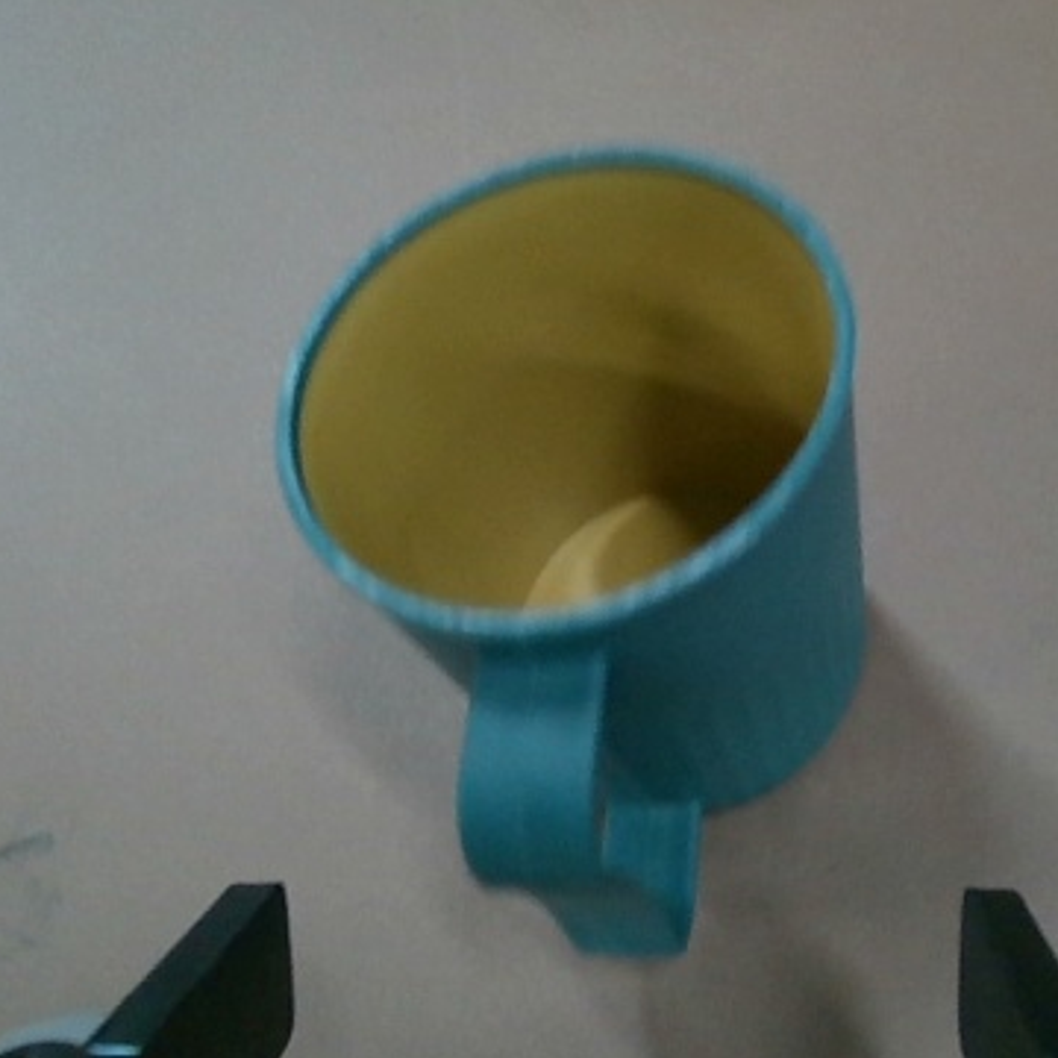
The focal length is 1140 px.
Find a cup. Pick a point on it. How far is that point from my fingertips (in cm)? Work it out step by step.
Where the fingertips would meet: pixel (625, 954), depth ~ 16.4 cm
Cup: pixel (589, 480), depth ~ 23.7 cm
Ahead = object depth - fingertip depth = 23.7 - 16.4 = 7.3 cm
Right of the fingertips ~ -1.2 cm
Down from the fingertips ~ -7.1 cm
Distance = sqrt(ahead**2 + right**2 + down**2) = sqrt(7.3**2 + (-1.2)**2 + (-7.1)**2) = 10.3 cm
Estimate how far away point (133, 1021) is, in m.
0.117
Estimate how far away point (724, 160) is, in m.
0.315
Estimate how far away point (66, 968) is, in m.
0.228
